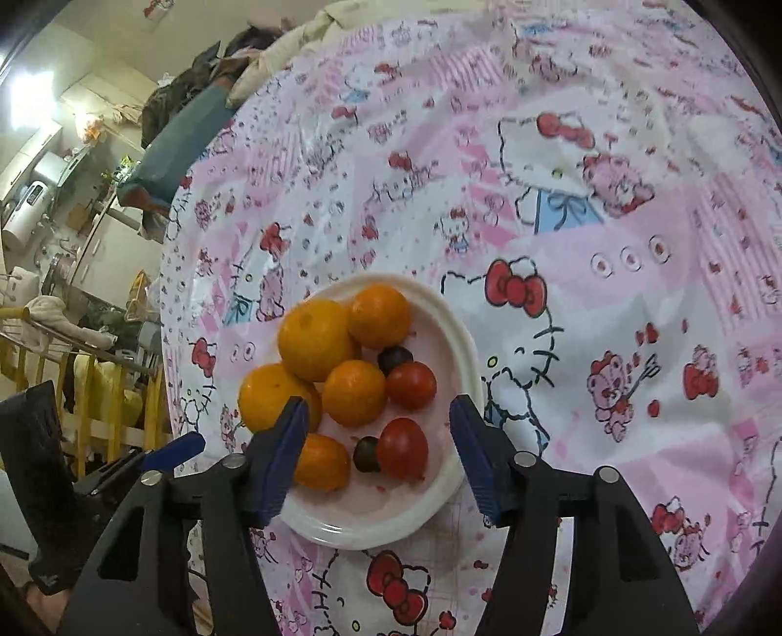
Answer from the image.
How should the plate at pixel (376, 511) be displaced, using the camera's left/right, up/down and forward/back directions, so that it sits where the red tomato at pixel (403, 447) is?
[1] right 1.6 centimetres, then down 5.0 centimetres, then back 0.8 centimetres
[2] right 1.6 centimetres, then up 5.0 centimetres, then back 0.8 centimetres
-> [2]
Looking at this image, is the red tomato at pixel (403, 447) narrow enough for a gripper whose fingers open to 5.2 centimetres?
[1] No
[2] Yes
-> [2]
